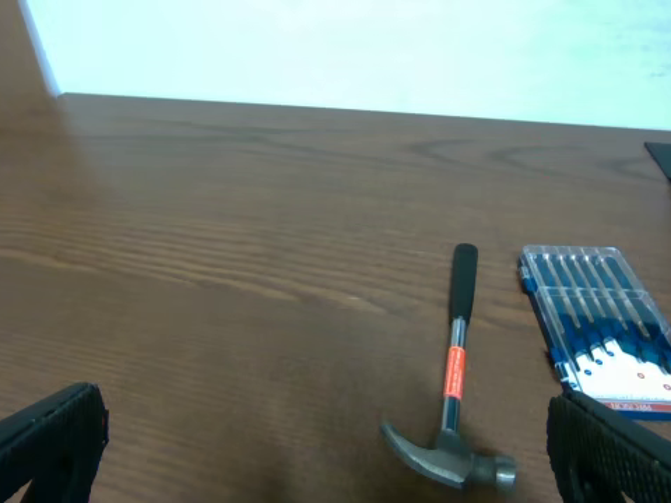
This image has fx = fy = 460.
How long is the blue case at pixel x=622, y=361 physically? 131 millimetres
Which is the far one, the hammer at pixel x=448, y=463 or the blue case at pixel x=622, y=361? the blue case
